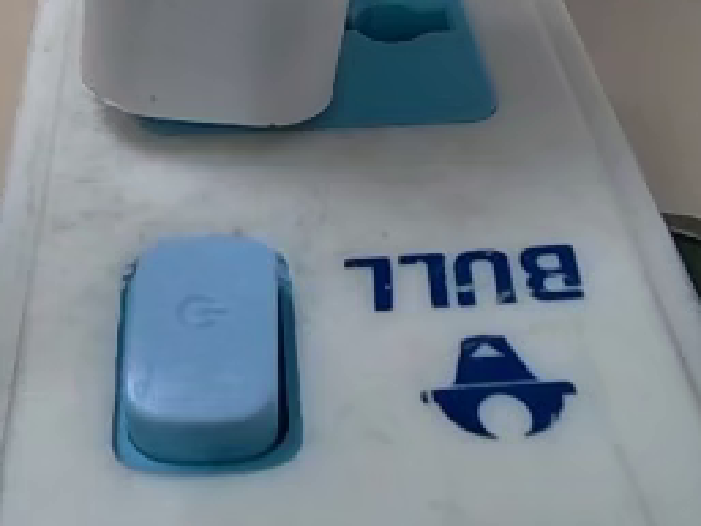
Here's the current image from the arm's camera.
From the lens, pixel (421,124) is about 9.2 centimetres away.
The camera sees pixel (304,377) at a depth of 7.5 centimetres.
From the viewpoint of this photo, pixel (527,374) is 7.5 centimetres away.
From where the picture was taken, pixel (385,192) is about 8.6 centimetres away.
From the lens, pixel (208,263) is about 7.6 centimetres away.
From the viewpoint of this photo, pixel (205,20) is 8.3 centimetres away.
The image puts pixel (369,205) at a depth of 8.5 centimetres.
